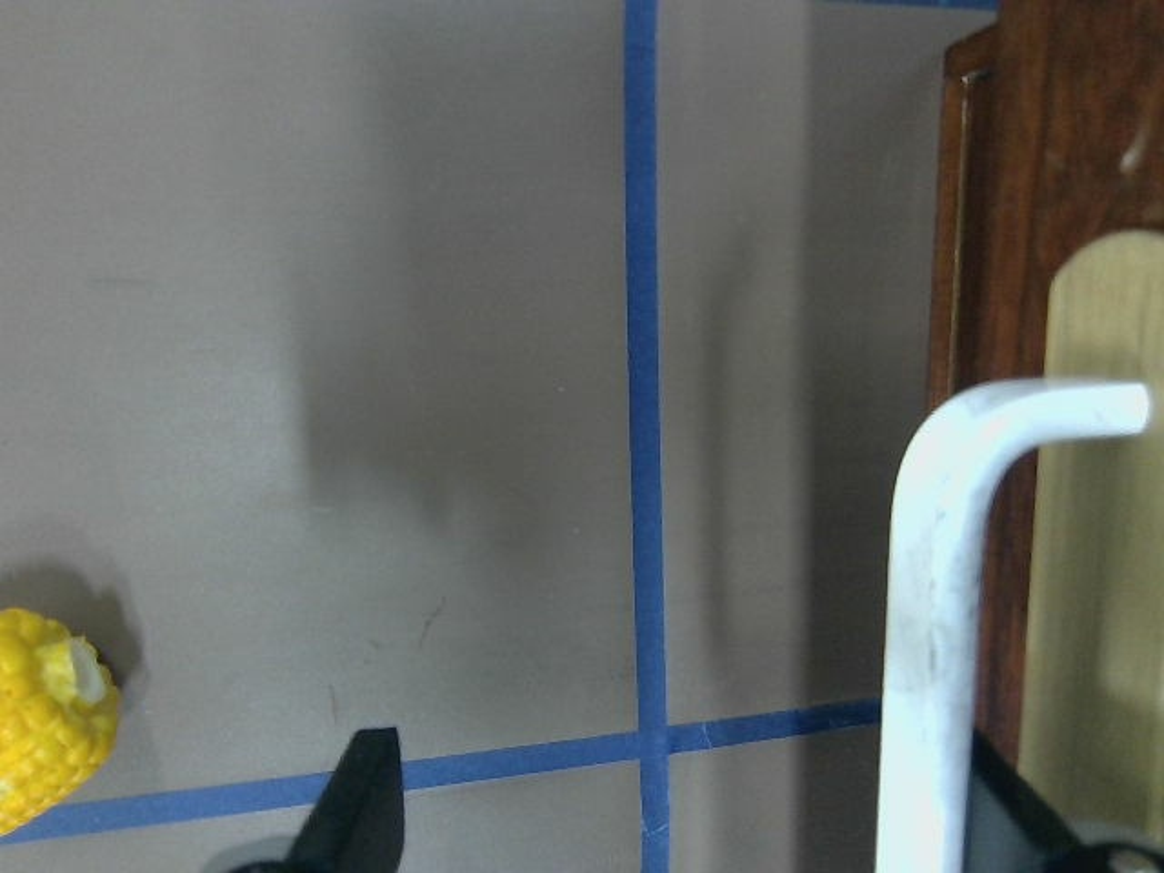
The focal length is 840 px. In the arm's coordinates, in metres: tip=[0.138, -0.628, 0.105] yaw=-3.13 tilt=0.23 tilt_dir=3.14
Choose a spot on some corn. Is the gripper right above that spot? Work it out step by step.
Corn: pixel (59, 695)
Going straight down, the gripper lands at: (551, 584)
Offset right in the image: about -0.128 m
Offset up in the image: about -0.008 m
Image right, in the arm's axes = (cos(yaw), sin(yaw)) = (cos(-3.13), sin(-3.13)) = (-1.000, -0.012)
Image up, in the arm's axes = (-sin(yaw), cos(yaw)) = (0.012, -1.000)
Move = offset right * image right + offset up * image up = -0.128 * (-1.000, -0.012) + (-0.008) * (0.012, -1.000) = (0.128, 0.010) m
Target = tip + move = (0.138, -0.628) + (0.128, 0.010) = (0.266, -0.618) m
Distance to move = sqrt(0.128^2 + 0.010^2) = 0.128 m
Lined up (within 0.02 m)? 0.128 >= 0.02, so no
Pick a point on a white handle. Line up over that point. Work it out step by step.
White handle: pixel (968, 444)
Going straight down, the gripper lands at: (551, 584)
Offset right in the image: about 0.048 m
Offset up in the image: about 0.057 m
Image right, in the arm's axes = (cos(yaw), sin(yaw)) = (cos(-3.13), sin(-3.13)) = (-1.000, -0.012)
Image up, in the arm's axes = (-sin(yaw), cos(yaw)) = (0.012, -1.000)
Move = offset right * image right + offset up * image up = 0.048 * (-1.000, -0.012) + 0.057 * (0.012, -1.000) = (-0.047, -0.058) m
Target = tip + move = (0.138, -0.628) + (-0.047, -0.058) = (0.091, -0.686) m
Distance to move = sqrt((-0.047)^2 + (-0.058)^2) = 0.075 m
Lined up to begin with (within 0.02 m)? 0.075 >= 0.02, so no
